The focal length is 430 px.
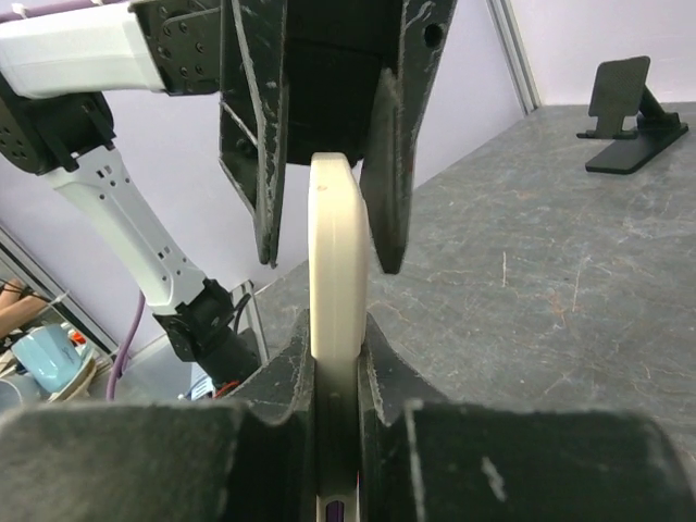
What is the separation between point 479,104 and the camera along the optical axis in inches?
35.85

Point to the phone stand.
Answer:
(625, 108)

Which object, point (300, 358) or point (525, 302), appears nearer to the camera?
point (300, 358)

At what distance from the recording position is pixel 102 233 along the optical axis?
0.465m

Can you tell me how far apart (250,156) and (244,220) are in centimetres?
69.9

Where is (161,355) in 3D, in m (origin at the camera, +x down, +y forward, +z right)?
(0.177, 0.808, -0.353)

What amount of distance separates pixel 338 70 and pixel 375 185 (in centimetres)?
5.2

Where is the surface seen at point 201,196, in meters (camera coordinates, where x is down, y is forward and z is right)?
(-0.126, 0.811, -0.276)

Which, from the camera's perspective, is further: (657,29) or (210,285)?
(657,29)

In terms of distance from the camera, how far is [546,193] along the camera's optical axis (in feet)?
1.963

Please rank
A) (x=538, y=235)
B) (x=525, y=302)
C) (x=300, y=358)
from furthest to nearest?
(x=538, y=235) → (x=525, y=302) → (x=300, y=358)

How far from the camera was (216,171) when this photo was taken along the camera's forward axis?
0.803 m

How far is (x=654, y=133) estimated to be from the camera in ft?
1.863

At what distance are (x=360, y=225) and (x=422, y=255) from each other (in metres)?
0.547

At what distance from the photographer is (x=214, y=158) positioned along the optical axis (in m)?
0.795

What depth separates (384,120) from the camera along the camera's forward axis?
0.513 feet

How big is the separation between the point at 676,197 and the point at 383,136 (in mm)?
460

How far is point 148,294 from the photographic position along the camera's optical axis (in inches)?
19.76
